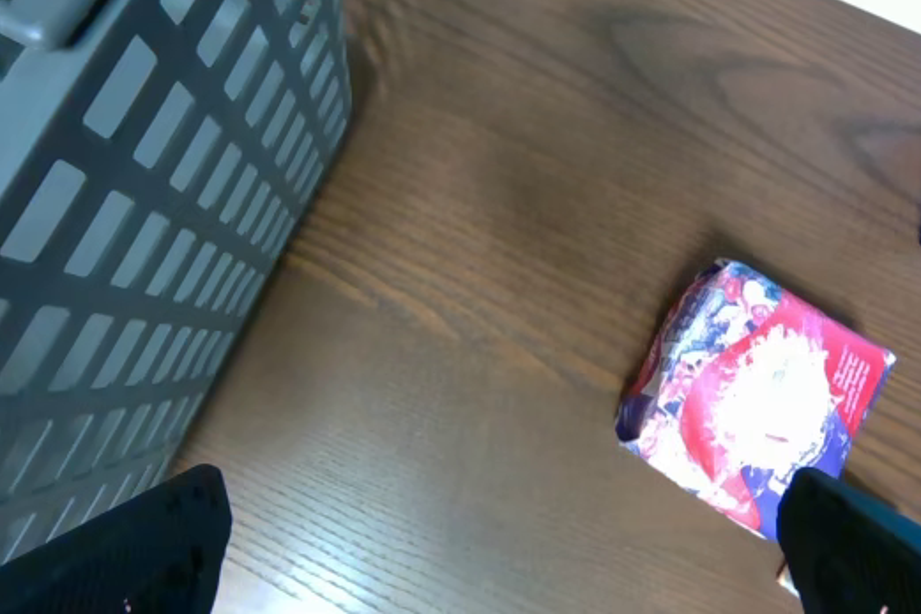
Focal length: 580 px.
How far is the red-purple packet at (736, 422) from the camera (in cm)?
34.3
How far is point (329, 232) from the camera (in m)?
0.385
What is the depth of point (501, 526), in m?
0.363
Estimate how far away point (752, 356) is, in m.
0.326
